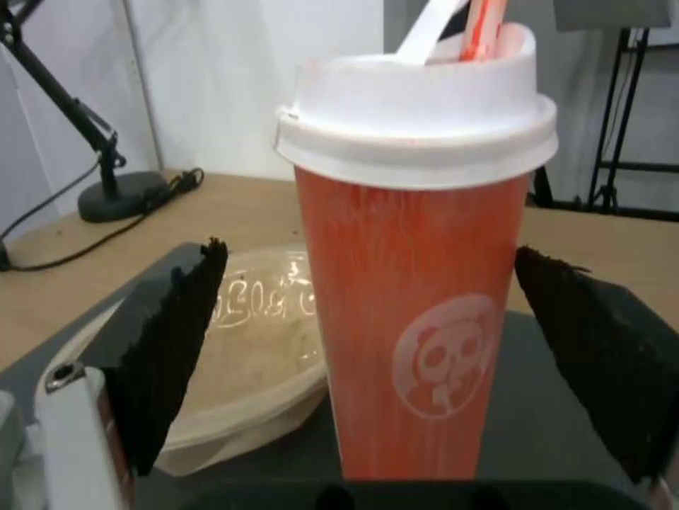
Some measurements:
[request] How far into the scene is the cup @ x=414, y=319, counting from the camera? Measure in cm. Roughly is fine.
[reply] The depth is 11 centimeters.
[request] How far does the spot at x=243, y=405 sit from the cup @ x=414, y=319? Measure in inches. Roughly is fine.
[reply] Looks like 4 inches.
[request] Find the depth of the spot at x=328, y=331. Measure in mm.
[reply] 128 millimeters.
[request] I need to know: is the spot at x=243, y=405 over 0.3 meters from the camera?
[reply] No.
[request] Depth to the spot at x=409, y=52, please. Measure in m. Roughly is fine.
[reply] 0.10 meters.
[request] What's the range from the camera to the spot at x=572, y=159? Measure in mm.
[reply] About 2254 millimeters from the camera.
